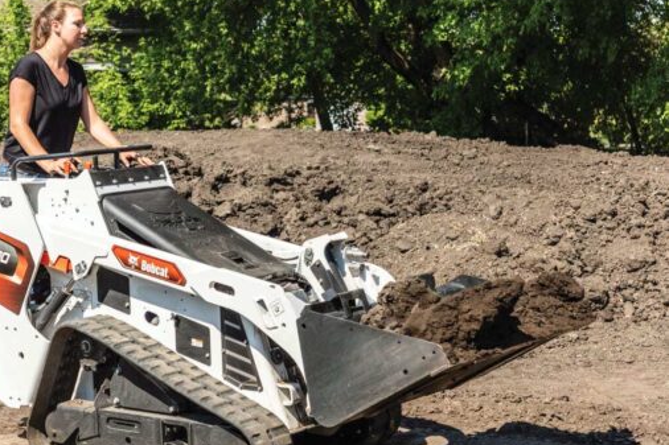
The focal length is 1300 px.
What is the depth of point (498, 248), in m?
10.71
